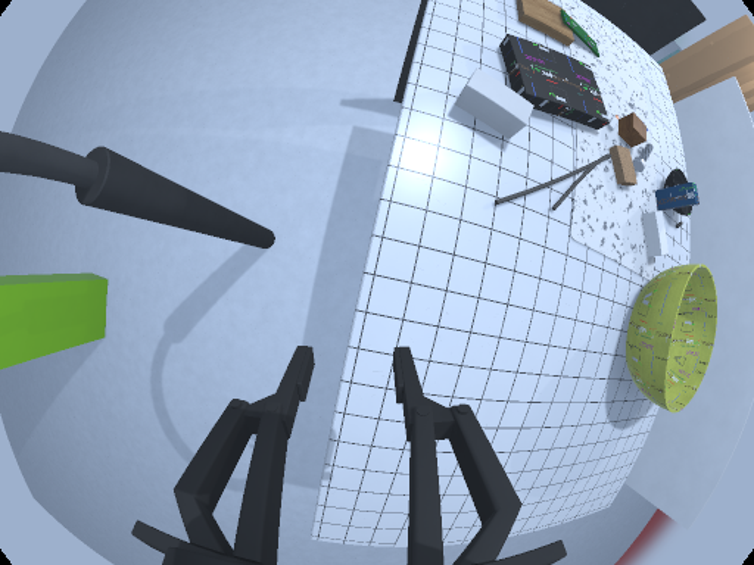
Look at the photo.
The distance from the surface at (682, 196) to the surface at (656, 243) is 112 mm.
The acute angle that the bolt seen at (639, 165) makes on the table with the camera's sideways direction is 40°.
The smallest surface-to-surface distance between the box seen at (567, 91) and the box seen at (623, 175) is 35 mm.
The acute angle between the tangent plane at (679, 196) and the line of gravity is 0°.
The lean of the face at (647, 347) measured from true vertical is 9°.
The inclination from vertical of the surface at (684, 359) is 15°.
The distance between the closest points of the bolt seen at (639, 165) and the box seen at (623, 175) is 22 mm.
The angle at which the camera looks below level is 85°.
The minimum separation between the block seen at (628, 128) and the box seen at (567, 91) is 64 mm.
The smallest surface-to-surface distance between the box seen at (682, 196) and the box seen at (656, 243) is 42 mm.
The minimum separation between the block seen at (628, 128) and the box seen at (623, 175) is 33 mm.
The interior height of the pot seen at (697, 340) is 99 mm.
